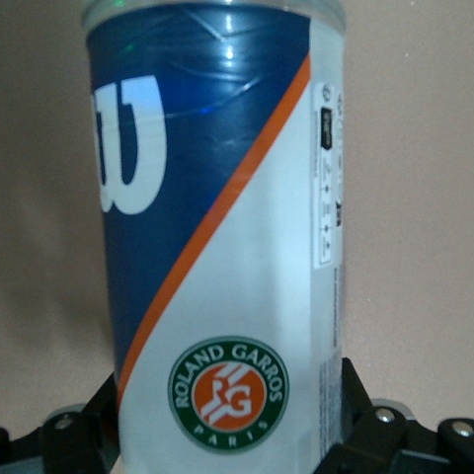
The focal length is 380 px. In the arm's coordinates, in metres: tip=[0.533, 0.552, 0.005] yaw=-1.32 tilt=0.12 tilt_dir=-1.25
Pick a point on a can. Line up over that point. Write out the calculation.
Can: at (219, 238)
Where the gripper would land: (236, 377)
Offset right in the picture ≈ -0.007 m
Offset up in the picture ≈ 0.066 m
Picture right, in the arm's axes = (cos(yaw), sin(yaw)) = (cos(-1.32), sin(-1.32)) = (0.248, -0.969)
Picture up, in the arm's axes = (-sin(yaw), cos(yaw)) = (0.969, 0.248)
Move = offset right × picture right + offset up × picture up = -0.007 × (0.248, -0.969) + 0.066 × (0.969, 0.248) = (0.062, 0.023) m
Goal = tip + move = (0.533, 0.552) + (0.062, 0.023) = (0.595, 0.575) m
Length of the move = √(0.062² + 0.023²) = 0.066 m
Lined up before moving (within 0.02 m)? 0.066 ≥ 0.02, so no
